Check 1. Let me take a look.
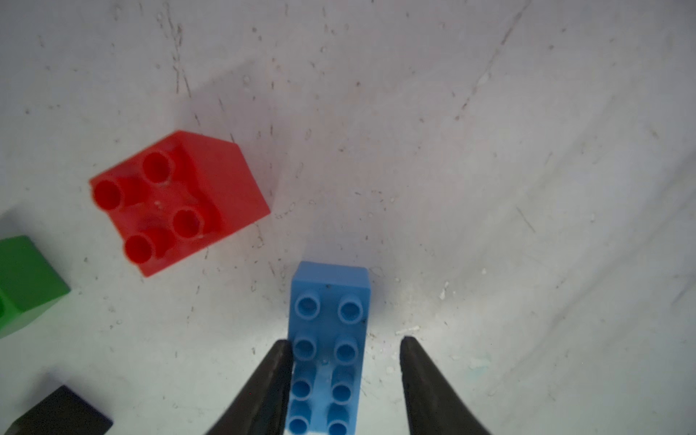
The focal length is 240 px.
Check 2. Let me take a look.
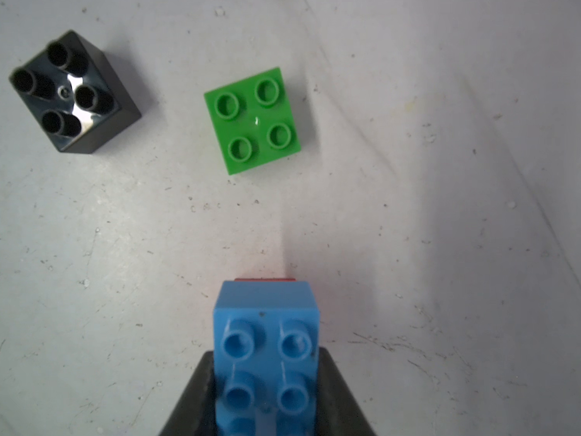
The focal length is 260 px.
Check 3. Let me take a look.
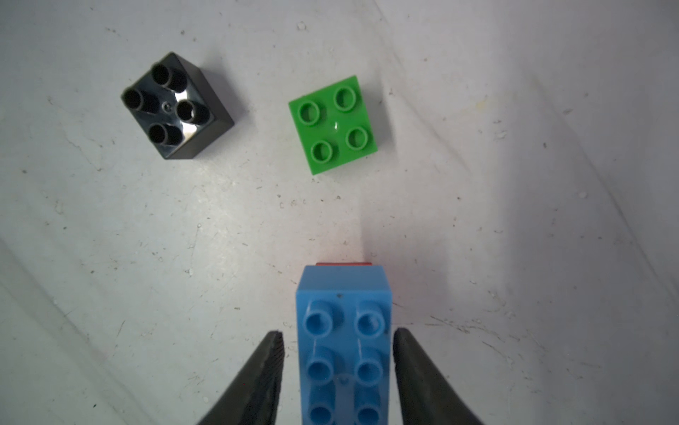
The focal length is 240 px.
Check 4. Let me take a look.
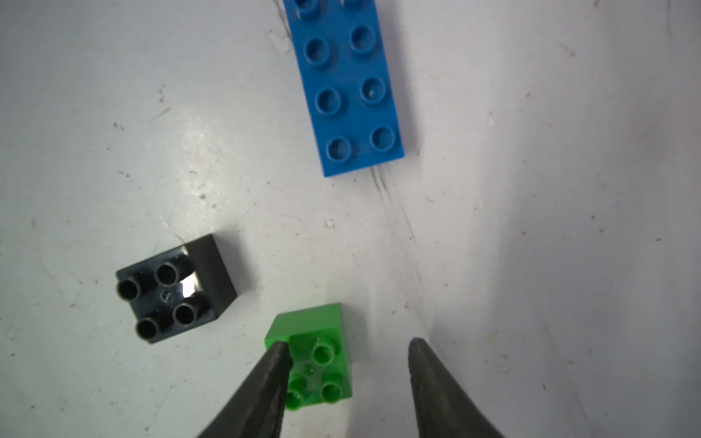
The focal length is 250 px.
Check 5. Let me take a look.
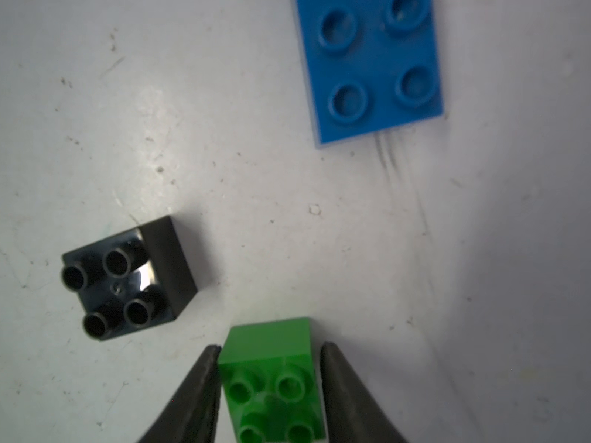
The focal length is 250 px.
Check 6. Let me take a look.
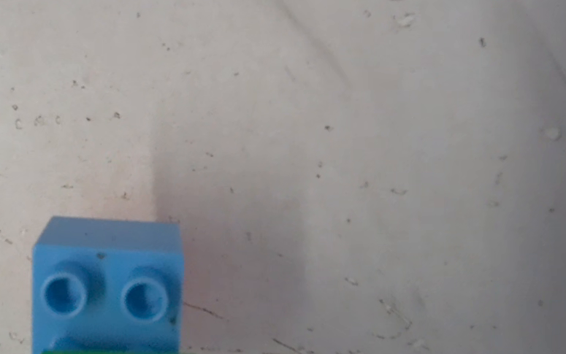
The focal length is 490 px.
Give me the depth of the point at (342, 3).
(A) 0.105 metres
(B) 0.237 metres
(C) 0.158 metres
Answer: C
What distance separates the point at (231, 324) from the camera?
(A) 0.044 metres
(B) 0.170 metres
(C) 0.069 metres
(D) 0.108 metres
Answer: B
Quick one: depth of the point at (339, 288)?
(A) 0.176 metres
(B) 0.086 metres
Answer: A
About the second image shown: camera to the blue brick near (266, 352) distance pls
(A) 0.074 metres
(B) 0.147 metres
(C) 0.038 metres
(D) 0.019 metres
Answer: A
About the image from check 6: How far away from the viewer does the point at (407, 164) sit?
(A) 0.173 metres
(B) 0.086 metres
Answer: A
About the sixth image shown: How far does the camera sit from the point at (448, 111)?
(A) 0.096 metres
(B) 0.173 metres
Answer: B
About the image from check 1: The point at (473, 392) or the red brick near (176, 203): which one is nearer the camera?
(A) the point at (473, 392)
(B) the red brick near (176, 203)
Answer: B
